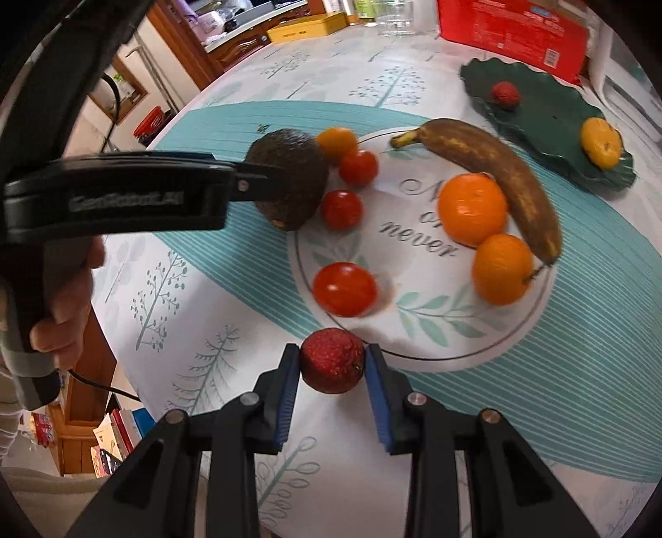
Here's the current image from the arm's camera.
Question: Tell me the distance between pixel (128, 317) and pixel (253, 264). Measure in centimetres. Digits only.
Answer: 17.1

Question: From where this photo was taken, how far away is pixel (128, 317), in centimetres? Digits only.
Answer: 20.7

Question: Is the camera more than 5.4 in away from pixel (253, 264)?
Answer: yes

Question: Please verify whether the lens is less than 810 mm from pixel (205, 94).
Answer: yes

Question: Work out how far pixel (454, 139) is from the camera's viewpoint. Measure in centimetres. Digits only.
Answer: 14.7

